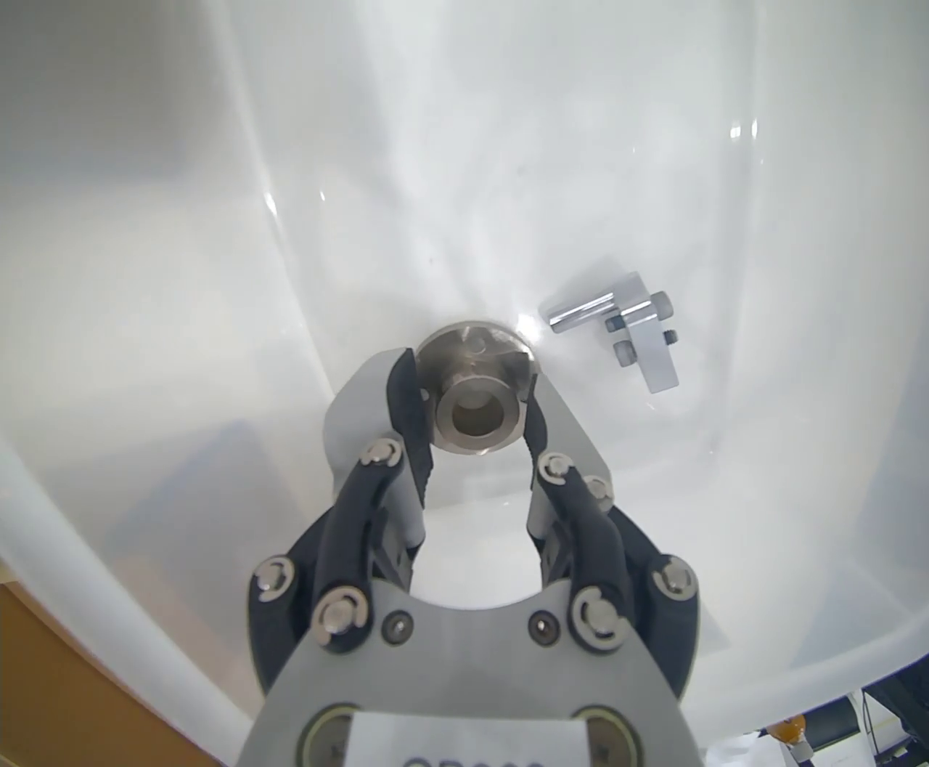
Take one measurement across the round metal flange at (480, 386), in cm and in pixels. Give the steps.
True span ≈ 5.2 cm
Edges: (467, 321), (494, 449)
Apparent span = √((494 - 467)² + (449 - 321)²) = 131 px
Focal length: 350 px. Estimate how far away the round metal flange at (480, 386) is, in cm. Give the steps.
Depth = focal length · true span / apparent span = 350 · 5.2 / 131 = 13.9 cm
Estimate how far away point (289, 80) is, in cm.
9.9
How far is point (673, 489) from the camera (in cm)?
18.1
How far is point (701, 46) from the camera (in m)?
0.104
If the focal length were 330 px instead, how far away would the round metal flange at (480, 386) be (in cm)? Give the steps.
Depth = focal length · true span / apparent span = 330 · 5.2 / 131 = 13.1 cm
